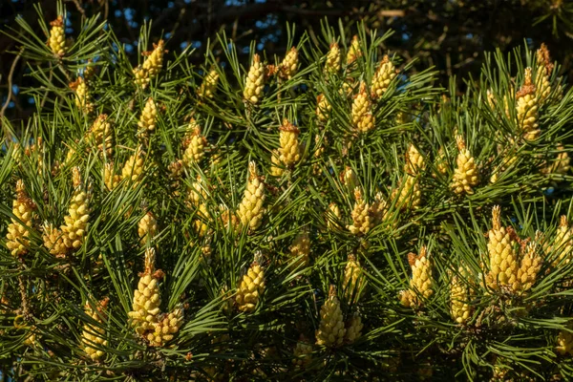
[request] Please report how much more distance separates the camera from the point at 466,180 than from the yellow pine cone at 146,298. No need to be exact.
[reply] Roughly 194 millimeters
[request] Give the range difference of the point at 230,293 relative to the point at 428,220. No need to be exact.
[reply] Roughly -147 millimeters
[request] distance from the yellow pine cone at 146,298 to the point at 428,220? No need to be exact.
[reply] Roughly 273 millimeters
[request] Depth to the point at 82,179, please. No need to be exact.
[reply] Roughly 901 millimeters
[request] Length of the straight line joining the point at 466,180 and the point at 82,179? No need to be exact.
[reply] Roughly 291 millimeters
